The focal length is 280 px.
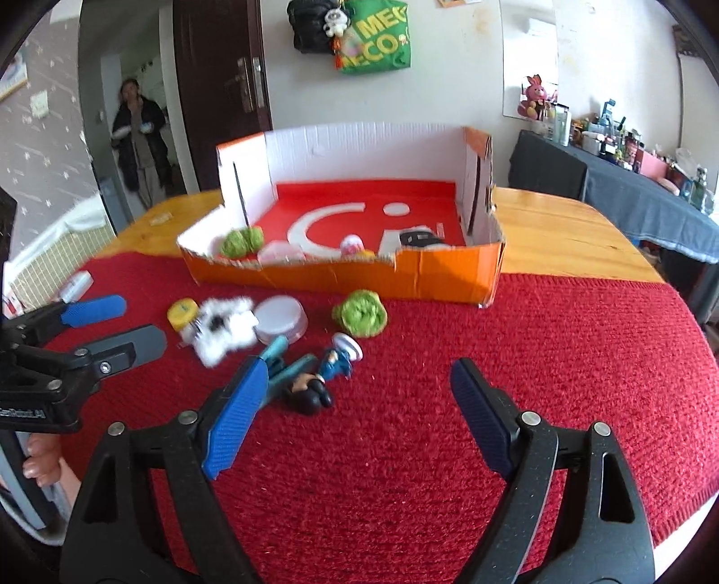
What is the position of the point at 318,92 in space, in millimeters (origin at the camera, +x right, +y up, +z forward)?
(-193, 970, 1138)

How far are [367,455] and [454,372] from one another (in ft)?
0.206

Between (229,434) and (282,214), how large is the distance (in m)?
0.325

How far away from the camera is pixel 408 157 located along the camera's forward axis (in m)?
0.327

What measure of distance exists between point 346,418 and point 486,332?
0.361 feet

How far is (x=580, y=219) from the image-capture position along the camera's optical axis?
32.9 centimetres

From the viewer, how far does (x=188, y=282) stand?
0.252m

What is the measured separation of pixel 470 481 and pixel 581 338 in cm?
14.0

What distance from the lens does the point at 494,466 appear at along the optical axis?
0.202 feet

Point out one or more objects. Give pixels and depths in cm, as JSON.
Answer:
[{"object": "teal clip", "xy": [279, 364], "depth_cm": 15.7}]

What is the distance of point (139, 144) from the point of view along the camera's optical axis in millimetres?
1575

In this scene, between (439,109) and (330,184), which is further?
(439,109)

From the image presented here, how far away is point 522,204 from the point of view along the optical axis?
14.42 inches

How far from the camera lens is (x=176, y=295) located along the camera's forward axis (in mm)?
236

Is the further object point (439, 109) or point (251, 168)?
point (439, 109)

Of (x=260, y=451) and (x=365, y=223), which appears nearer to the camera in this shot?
(x=260, y=451)

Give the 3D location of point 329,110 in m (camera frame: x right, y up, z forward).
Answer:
(-0.140, 0.887, 1.199)

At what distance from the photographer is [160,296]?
0.237 meters
